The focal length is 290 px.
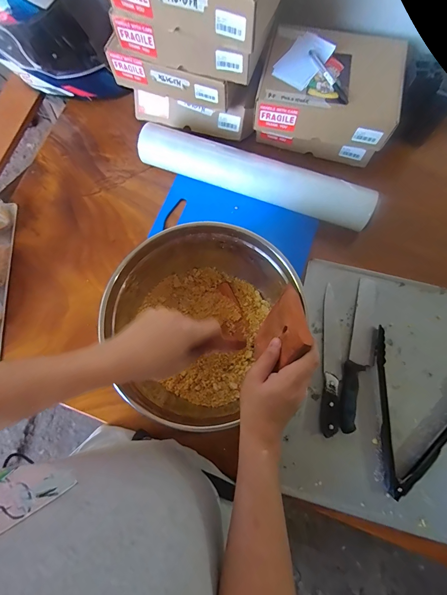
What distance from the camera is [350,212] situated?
0.58 meters

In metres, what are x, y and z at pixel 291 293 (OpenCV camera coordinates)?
(0.099, -0.006, 0.423)

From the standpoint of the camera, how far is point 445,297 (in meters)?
0.58

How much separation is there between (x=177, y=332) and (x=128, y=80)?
0.61m

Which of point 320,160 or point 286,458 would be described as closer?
point 286,458

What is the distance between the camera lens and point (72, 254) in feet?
2.05

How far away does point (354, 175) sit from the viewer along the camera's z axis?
0.69m

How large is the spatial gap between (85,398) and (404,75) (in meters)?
0.87

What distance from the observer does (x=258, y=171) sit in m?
0.61

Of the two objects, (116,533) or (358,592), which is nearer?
(116,533)

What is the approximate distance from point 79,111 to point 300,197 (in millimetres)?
603

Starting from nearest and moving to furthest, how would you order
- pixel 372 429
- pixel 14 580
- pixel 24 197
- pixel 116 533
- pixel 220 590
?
pixel 14 580, pixel 116 533, pixel 220 590, pixel 372 429, pixel 24 197

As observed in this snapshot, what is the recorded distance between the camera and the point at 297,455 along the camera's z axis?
0.53 meters

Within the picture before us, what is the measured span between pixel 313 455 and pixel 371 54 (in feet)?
2.52

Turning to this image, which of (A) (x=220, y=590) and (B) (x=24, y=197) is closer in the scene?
(A) (x=220, y=590)

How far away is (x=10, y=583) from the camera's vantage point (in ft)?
0.55

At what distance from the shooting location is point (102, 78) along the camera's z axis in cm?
65.2

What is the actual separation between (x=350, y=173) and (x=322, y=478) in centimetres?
65.5

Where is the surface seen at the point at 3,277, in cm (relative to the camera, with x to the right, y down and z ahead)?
(-46.7, -4.3, 61.5)

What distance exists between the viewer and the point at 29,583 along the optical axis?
0.569 ft

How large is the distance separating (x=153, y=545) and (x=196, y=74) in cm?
71.7

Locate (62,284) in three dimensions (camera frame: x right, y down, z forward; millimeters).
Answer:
(-342, -27, 614)

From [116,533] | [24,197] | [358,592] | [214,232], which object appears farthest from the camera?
[358,592]
